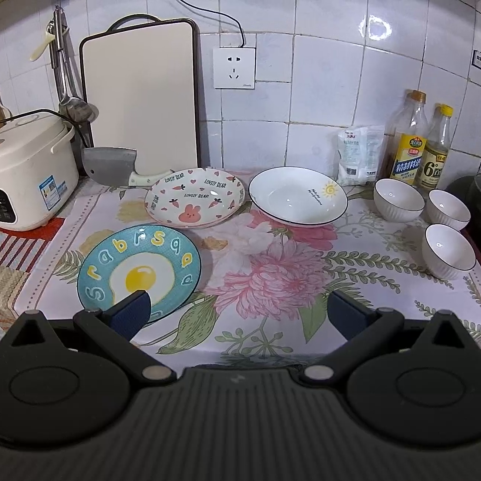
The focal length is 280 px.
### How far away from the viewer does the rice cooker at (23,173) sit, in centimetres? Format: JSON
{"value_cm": 42.4}

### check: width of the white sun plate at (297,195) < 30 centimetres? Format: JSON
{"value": true}

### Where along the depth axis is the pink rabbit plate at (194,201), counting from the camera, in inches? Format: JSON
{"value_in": 22.6}

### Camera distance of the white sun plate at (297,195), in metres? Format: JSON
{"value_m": 0.598}

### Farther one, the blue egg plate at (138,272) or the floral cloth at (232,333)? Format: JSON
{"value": "blue egg plate"}

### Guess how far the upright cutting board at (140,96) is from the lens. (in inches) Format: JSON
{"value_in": 21.0}

